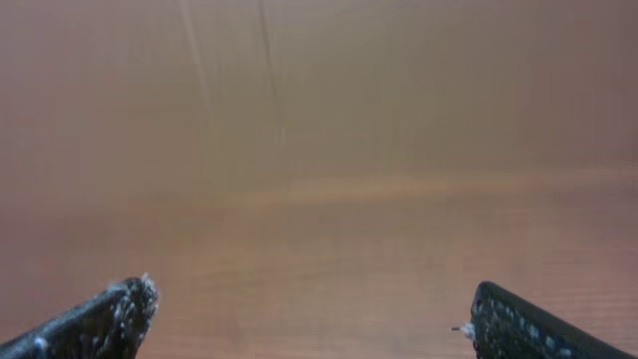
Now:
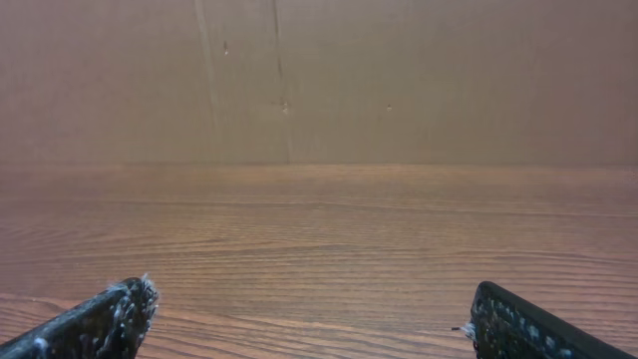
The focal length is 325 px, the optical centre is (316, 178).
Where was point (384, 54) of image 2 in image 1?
[376, 69]
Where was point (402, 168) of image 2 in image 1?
[402, 179]
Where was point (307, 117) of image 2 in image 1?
[305, 134]
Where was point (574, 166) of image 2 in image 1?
[573, 166]
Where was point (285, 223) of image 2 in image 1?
[289, 241]
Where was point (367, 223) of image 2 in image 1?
[370, 236]
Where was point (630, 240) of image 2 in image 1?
[635, 237]
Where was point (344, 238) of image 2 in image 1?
[348, 252]
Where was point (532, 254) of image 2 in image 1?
[538, 257]
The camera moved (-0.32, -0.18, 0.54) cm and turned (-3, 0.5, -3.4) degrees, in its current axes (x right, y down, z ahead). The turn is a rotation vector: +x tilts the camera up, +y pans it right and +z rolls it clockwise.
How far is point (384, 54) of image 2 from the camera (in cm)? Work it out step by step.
Match in image 1: (376, 69)
Lens distortion: small
With the camera's turn undone = (376, 69) rotated by (3, -0.5, 3.4) degrees = (381, 54)
Disparity in x = 381 − 384 = -3 px, too small to triangulate
Depth ≈ 54.9 cm
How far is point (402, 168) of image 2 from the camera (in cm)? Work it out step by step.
Match in image 1: (402, 179)
Lens distortion: small
With the camera's turn undone = (402, 179) rotated by (3, -0.5, 3.4) degrees = (399, 167)
Disparity in x = 399 − 402 = -3 px, too small to triangulate
Depth ≈ 60.4 cm
